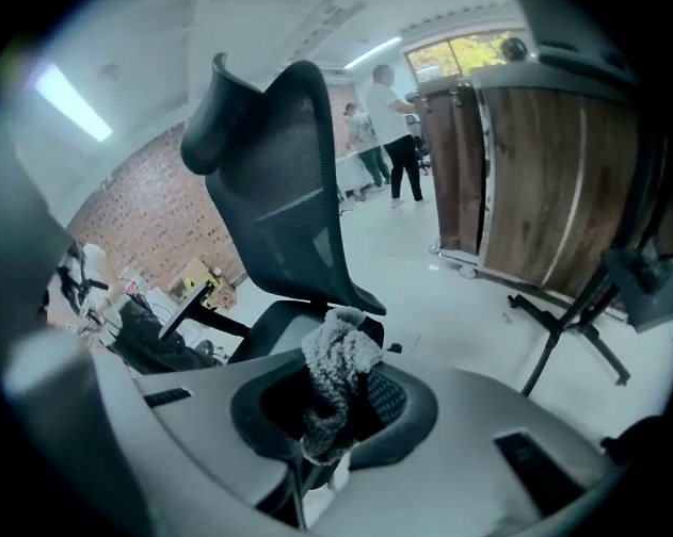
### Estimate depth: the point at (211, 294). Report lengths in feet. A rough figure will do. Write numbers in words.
six feet

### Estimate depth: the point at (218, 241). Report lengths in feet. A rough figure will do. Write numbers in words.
six feet

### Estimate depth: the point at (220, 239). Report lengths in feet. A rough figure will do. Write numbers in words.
seven feet

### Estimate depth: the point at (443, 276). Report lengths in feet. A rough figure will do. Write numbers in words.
four feet

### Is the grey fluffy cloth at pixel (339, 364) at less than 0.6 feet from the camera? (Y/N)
Y

